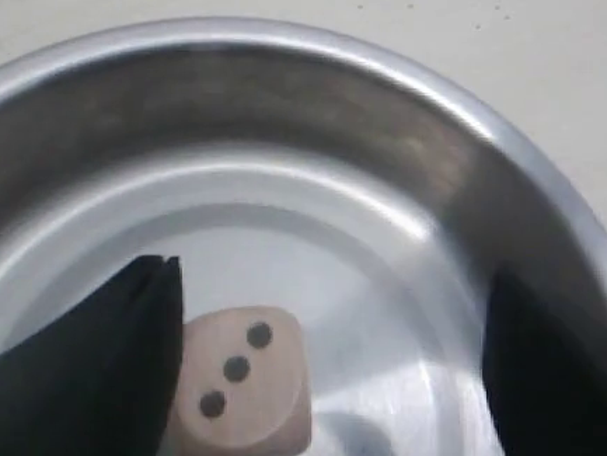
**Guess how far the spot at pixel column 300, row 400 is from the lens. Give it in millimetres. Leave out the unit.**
148

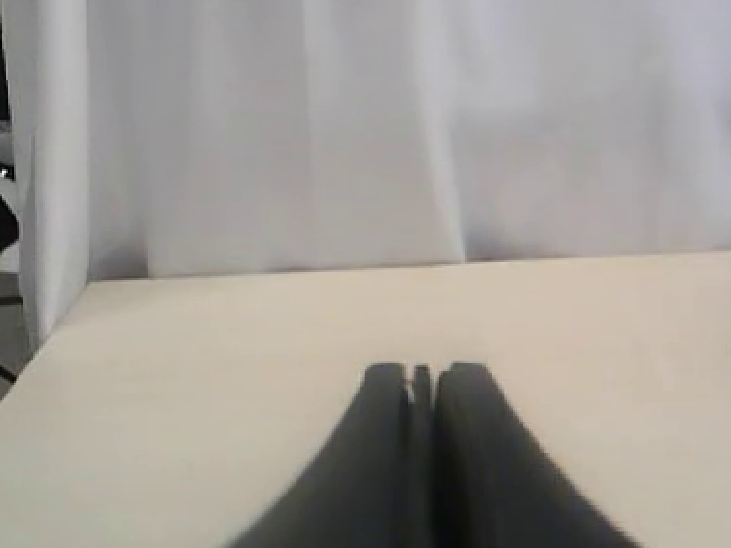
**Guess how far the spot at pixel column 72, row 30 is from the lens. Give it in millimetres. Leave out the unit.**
643

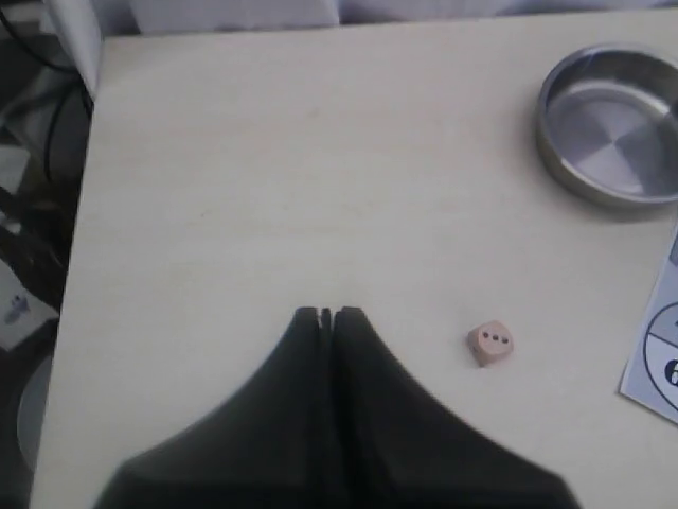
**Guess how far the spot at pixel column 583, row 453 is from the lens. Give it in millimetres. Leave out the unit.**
431

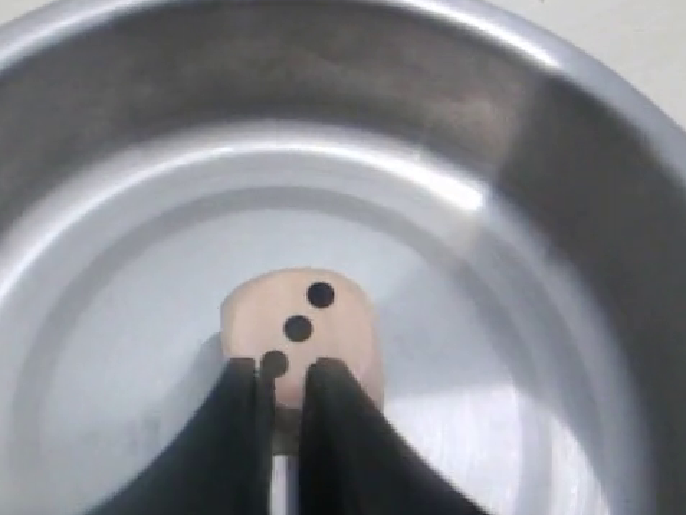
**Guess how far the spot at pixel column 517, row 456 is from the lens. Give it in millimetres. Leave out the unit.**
155

